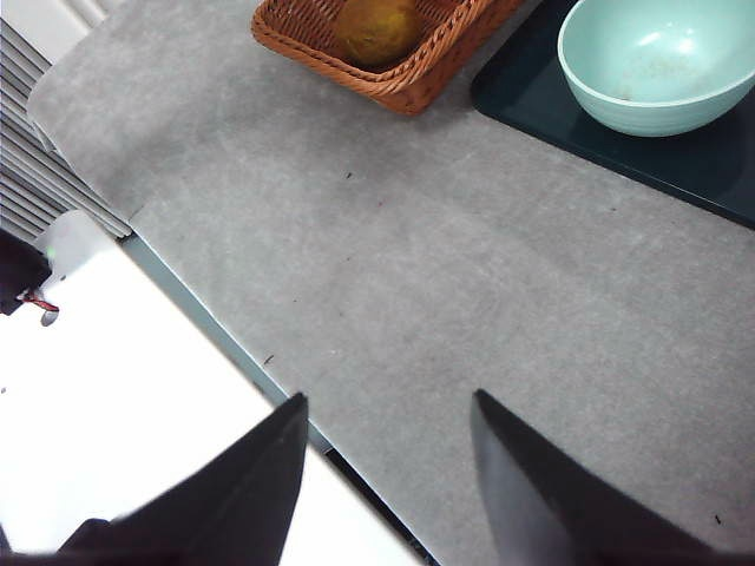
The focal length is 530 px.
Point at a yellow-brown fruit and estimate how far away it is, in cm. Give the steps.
Position in the image: (378, 27)
Edges: (334, 34), (420, 34)
Size in pixels = 420 - 334 = 86 px
Actual size ≈ 7.1 cm
Distance = focal length × actual size / size in pixels = 530 × 7.1 / 86 = 43.8 cm
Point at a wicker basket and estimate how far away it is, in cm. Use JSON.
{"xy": [406, 80], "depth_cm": 36.7}
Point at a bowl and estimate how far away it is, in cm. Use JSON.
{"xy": [662, 66], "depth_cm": 36.5}
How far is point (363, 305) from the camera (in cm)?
36.6
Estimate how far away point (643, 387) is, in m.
0.286
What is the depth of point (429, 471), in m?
0.304
